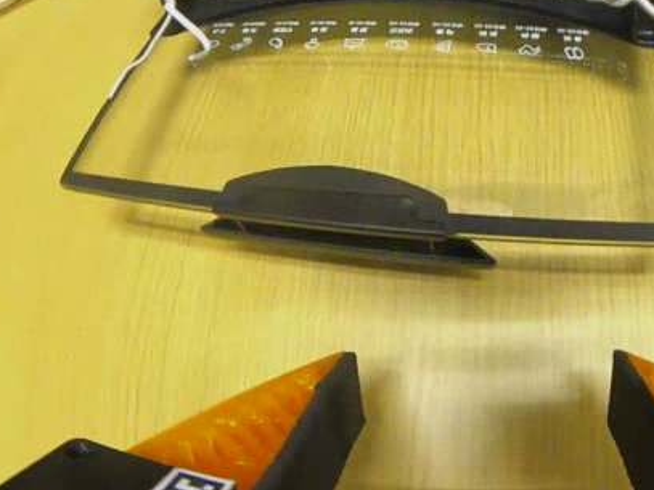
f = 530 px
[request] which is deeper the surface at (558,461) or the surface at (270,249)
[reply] The surface at (270,249) is more distant.
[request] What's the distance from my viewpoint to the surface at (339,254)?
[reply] 20.9 cm, roughly.
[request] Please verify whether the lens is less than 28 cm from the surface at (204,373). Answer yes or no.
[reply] Yes
